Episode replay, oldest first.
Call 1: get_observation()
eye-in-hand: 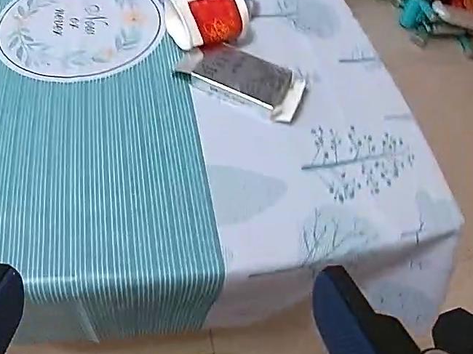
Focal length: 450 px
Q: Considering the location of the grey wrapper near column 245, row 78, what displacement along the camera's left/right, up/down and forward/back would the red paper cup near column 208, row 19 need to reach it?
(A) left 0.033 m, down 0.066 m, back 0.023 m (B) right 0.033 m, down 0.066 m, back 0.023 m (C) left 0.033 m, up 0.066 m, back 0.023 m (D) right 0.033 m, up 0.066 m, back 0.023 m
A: (B) right 0.033 m, down 0.066 m, back 0.023 m
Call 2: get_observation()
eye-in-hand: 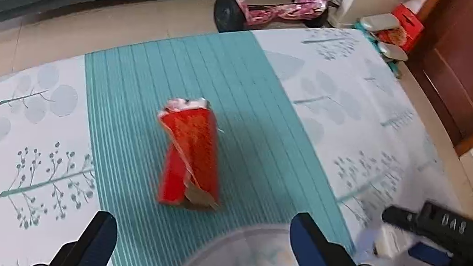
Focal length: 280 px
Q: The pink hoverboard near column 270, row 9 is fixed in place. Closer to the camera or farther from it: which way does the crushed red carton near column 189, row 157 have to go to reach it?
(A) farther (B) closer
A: (A) farther
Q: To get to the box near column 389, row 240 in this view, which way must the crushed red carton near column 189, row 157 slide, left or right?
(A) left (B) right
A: (B) right
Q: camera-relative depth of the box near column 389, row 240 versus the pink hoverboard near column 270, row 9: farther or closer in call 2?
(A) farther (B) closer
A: (B) closer
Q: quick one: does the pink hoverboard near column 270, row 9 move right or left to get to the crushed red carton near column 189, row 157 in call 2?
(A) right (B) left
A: (B) left
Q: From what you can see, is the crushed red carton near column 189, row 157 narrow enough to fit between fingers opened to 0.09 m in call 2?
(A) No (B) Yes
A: (B) Yes
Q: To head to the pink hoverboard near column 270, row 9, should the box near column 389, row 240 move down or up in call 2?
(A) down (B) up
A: (B) up
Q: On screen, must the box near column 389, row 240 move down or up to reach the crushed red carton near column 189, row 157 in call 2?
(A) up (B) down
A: (A) up
